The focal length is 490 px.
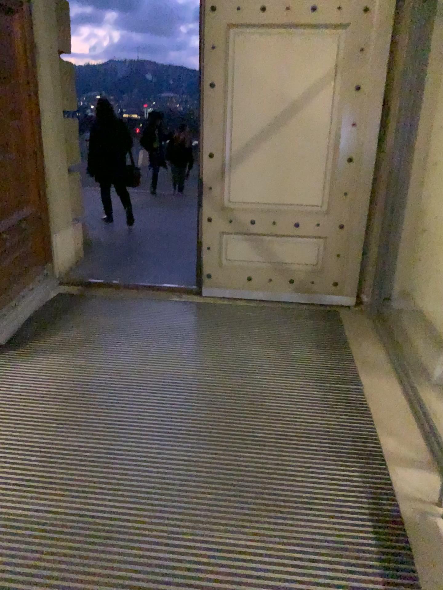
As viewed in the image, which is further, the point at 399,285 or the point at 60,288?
the point at 60,288

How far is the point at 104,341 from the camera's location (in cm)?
356

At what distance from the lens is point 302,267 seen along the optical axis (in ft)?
14.0

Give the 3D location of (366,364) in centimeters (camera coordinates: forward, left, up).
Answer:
(334, -99, -51)

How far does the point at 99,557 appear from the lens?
5.96 feet

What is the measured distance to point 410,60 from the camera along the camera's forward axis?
11.7 ft

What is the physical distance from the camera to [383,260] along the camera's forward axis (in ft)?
13.2

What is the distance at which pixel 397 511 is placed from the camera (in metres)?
2.07

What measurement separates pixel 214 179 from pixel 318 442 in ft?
7.89

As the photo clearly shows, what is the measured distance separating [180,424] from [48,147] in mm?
2824

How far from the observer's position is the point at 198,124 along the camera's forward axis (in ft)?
13.2

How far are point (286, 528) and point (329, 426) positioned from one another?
2.53 ft

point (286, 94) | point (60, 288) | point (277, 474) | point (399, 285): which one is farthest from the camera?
point (60, 288)

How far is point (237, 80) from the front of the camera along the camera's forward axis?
3850 millimetres

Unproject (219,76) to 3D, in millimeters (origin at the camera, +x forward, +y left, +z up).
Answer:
(3859, 11, 1670)

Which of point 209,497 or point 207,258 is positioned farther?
point 207,258

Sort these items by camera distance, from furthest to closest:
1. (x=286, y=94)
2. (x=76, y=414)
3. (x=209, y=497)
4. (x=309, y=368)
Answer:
(x=286, y=94), (x=309, y=368), (x=76, y=414), (x=209, y=497)

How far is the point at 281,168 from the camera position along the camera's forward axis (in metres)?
4.01

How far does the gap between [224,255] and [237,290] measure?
338 millimetres

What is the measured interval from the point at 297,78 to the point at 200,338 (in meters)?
2.12

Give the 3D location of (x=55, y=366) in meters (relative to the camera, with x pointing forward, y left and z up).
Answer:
(3.18, 1.07, -0.50)

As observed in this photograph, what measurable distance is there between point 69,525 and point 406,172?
3341 mm

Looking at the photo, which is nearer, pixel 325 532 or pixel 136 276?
pixel 325 532
